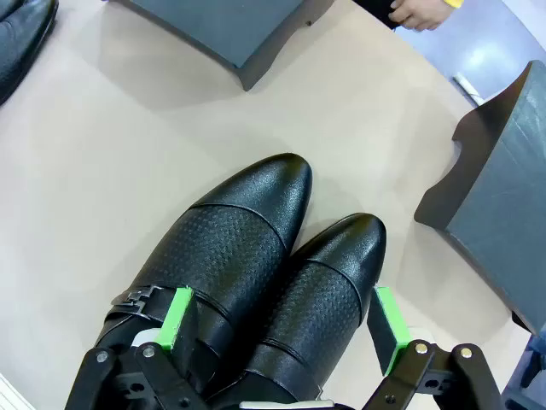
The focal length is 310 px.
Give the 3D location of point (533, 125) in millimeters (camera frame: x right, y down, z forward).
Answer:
(262, -87, 225)

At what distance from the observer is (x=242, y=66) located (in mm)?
220

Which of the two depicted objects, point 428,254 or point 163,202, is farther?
point 428,254

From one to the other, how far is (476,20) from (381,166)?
1.908m

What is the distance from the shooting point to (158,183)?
0.255 meters

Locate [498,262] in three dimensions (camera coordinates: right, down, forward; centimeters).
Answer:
(20.6, 4.7, 23.0)

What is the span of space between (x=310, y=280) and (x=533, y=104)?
28.8cm

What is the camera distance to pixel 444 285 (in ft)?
0.944

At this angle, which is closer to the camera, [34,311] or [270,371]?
[270,371]

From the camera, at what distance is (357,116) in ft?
0.970

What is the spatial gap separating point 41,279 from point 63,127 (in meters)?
0.146

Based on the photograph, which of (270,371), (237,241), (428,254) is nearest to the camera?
(270,371)

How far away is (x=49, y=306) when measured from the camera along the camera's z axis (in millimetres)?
223

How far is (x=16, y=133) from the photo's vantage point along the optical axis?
0.235m

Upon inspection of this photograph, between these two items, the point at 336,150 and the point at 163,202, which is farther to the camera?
the point at 336,150

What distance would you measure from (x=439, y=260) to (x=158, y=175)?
288 millimetres

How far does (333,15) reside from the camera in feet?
1.017

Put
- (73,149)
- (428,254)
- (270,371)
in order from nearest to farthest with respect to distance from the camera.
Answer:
(270,371), (73,149), (428,254)

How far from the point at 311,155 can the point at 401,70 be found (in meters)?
0.163

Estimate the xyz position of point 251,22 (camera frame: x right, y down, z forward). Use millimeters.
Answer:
(-18, -149, 215)

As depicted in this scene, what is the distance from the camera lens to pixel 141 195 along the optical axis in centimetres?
25.2

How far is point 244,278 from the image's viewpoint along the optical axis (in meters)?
0.198

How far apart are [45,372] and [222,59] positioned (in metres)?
0.328
